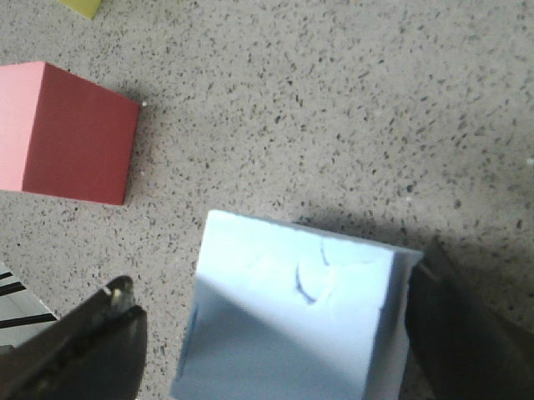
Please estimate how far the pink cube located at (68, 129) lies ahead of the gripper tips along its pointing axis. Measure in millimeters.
around 100 mm
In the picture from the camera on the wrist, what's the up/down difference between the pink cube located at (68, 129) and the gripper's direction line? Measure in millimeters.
28 mm up
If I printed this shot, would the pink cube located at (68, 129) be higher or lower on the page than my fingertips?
higher
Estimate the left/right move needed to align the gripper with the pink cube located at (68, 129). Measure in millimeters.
99 mm to the left
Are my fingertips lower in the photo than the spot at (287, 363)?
no
